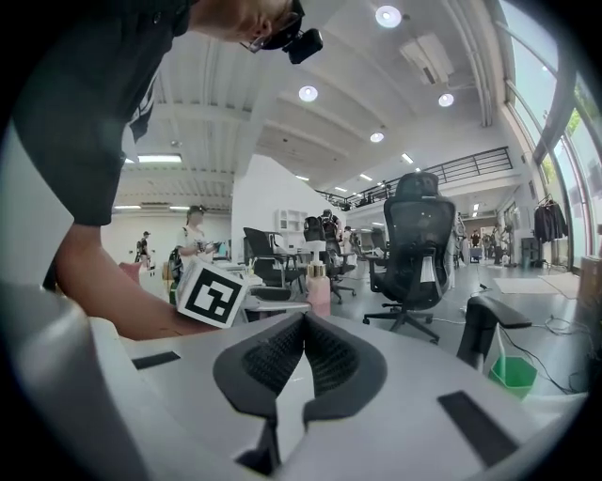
Input: If I'm looking through this camera, how far away is point (x=427, y=273) in cm?
Output: Approximately 66.7 cm.
